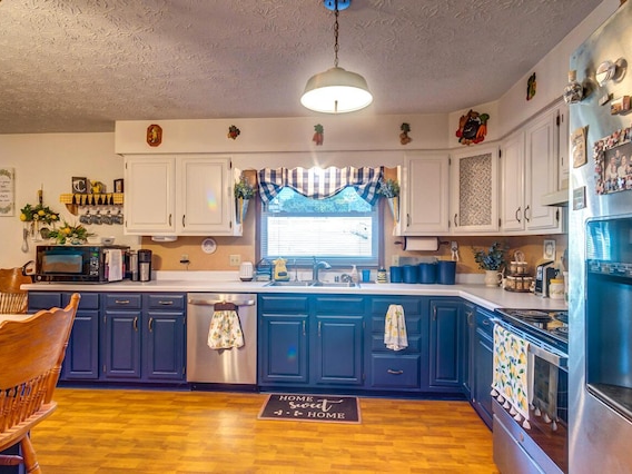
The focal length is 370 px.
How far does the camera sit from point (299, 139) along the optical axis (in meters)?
3.49

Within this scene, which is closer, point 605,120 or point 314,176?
point 605,120

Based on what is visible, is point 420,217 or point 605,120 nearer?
point 605,120

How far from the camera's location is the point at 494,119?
306cm

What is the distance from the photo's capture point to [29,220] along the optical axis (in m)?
3.93

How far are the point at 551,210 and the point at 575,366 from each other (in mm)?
1417

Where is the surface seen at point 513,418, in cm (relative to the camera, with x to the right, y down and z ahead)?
(98, 90, 185)

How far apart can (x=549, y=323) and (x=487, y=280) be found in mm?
1673

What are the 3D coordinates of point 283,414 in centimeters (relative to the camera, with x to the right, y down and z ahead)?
(-24, 131, 273)

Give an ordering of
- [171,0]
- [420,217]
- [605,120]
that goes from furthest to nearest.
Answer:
[420,217] > [171,0] > [605,120]

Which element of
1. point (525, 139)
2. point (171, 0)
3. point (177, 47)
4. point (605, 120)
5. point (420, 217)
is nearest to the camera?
point (605, 120)

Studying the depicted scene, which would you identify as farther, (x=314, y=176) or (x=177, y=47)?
(x=314, y=176)

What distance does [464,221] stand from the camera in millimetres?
3325

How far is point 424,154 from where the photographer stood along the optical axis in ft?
11.1

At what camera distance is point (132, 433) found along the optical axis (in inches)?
97.5

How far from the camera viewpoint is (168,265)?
383 cm

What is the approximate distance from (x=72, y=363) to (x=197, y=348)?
110 cm

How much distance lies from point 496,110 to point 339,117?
52.1 inches

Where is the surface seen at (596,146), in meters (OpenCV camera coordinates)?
(0.86, -0.28, 1.15)

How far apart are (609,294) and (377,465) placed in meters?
1.57

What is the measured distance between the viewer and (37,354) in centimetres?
132

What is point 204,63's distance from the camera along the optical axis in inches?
96.4

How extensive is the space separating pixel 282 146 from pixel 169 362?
2159 millimetres
